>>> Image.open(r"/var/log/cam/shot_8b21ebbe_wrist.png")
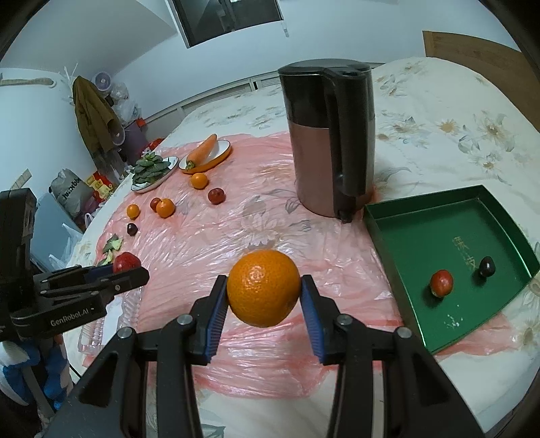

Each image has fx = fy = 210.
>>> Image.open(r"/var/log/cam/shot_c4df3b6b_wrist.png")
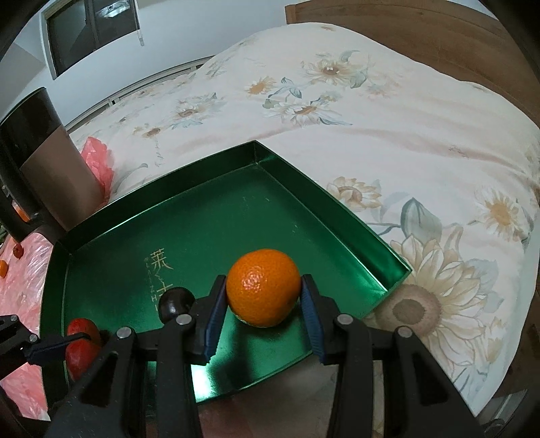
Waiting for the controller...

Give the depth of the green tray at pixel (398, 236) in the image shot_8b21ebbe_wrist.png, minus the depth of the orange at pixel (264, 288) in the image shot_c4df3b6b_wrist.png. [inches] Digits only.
6.2
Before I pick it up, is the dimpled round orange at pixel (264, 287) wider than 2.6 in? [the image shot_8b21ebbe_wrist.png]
no
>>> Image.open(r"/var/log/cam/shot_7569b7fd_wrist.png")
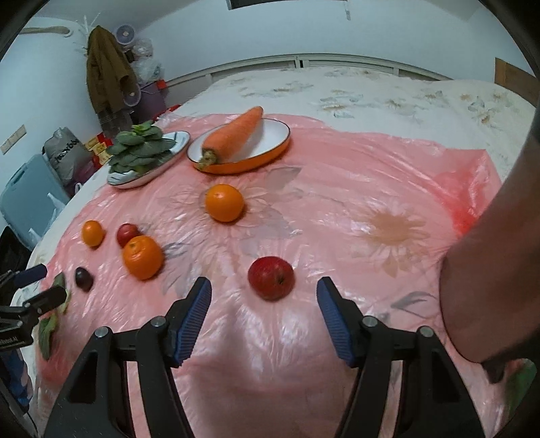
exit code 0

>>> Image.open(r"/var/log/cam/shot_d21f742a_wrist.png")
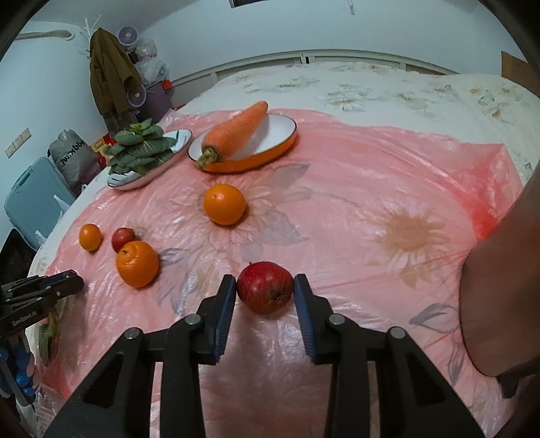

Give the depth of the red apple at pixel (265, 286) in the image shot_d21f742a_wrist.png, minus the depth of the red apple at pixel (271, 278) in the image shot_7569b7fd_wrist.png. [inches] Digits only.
-1.3
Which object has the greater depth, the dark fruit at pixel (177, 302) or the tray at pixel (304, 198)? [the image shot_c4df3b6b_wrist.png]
tray
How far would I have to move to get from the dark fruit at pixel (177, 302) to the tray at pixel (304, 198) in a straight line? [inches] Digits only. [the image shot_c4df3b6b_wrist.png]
5.5
